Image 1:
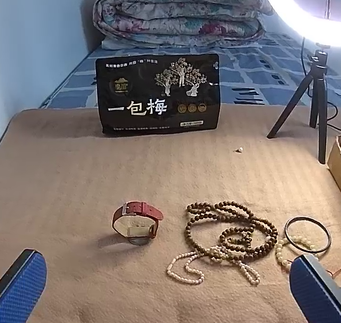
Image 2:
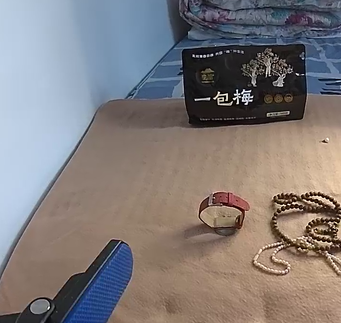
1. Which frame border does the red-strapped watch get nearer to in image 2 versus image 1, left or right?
Right
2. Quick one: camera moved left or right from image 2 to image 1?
Right
